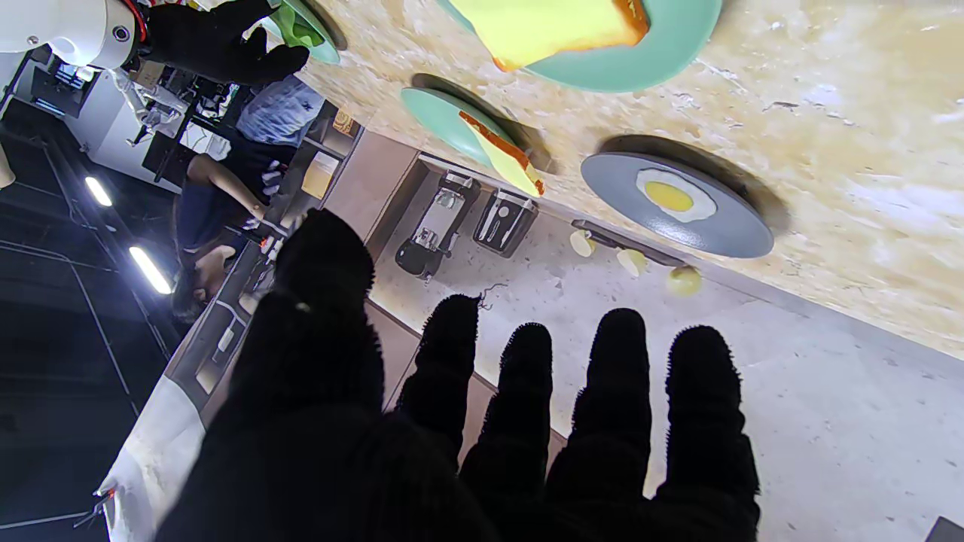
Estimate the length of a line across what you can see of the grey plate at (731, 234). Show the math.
Physical span ≈ 17.2 cm
Opposite edges: (586, 159), (773, 246)
Apparent span = √((773 − 586)² + (246 − 159)²) = 206 px
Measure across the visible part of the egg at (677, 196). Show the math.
Physical span ≈ 7.7 cm
Opposite edges: (639, 174), (709, 216)
Apparent span = √((709 − 639)² + (216 − 174)²) = 82 px
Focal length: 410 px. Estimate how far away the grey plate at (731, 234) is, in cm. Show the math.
Depth = focal length × physical span ÷ apparent span = 410 × 17.2 ÷ 206 = 34.2 cm
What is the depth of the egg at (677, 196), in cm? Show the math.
Depth = focal length × physical span ÷ apparent span = 410 × 7.7 ÷ 82 = 38.5 cm
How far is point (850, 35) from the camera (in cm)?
16.1
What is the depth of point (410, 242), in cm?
80.9
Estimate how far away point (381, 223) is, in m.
0.862
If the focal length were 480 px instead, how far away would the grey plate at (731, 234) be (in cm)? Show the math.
Depth = focal length × physical span ÷ apparent span = 480 × 17.2 ÷ 206 = 40.1 cm
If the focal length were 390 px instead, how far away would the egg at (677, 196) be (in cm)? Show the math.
Depth = focal length × physical span ÷ apparent span = 390 × 7.7 ÷ 82 = 36.6 cm
